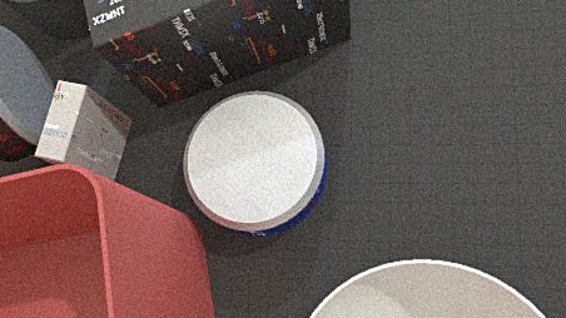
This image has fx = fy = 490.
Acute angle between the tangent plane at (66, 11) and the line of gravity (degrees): 0
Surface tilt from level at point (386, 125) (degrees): 0
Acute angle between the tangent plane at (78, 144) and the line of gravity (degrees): 0
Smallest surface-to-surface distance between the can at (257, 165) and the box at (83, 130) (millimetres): 57
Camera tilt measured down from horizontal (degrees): 72
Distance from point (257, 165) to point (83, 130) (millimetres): 106
